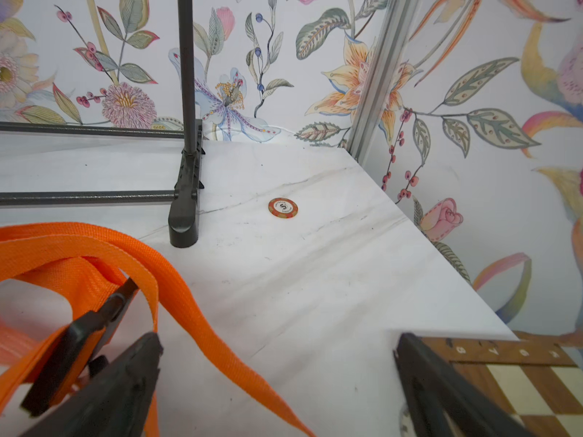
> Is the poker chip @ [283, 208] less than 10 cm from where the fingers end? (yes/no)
no
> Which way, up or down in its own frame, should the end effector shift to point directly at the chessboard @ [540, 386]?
down
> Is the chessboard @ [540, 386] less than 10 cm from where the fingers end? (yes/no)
no
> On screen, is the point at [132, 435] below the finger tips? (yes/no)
yes
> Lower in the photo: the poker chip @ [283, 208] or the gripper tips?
the gripper tips
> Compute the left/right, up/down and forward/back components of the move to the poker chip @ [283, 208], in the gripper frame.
right by 0.5 cm, down by 5.5 cm, forward by 22.9 cm
